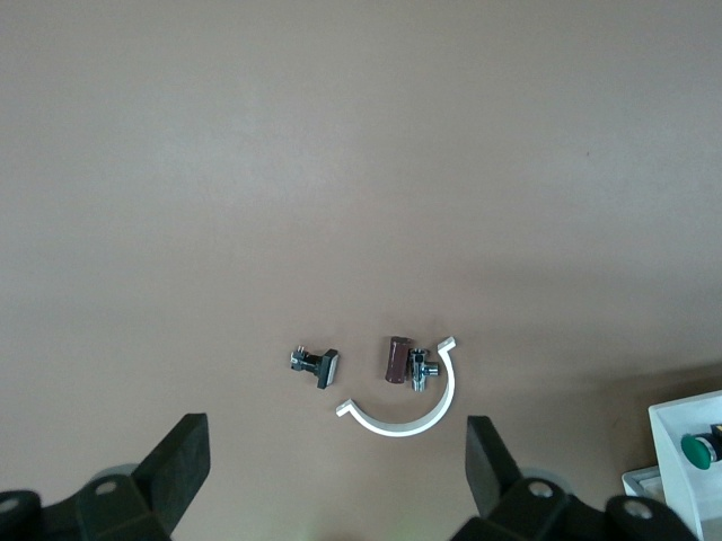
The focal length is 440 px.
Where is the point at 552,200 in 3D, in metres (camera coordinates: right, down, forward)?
(0.251, -0.101, 0.583)

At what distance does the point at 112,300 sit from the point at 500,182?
583mm

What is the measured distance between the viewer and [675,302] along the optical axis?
59.5cm

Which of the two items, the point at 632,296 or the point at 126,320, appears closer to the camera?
the point at 632,296

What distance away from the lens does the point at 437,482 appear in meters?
0.659

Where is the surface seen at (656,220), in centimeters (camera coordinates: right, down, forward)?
(38.9, -7.4, 57.9)

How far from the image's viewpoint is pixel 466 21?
55.5cm

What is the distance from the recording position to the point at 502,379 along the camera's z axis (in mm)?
627

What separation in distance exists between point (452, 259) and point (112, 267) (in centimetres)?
49.4

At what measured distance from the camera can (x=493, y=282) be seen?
60.6cm

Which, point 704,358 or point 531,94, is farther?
point 704,358

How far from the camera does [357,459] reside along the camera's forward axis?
26.03 inches

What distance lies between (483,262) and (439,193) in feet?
0.368

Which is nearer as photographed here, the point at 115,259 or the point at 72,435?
the point at 115,259

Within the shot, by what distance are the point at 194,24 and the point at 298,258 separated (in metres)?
0.340

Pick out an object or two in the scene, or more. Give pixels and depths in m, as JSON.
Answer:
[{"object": "drawer", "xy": [681, 420], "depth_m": 0.533}, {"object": "table", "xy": [335, 470], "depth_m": 0.666}]

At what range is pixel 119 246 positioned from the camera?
631 mm

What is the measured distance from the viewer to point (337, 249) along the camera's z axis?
613 mm
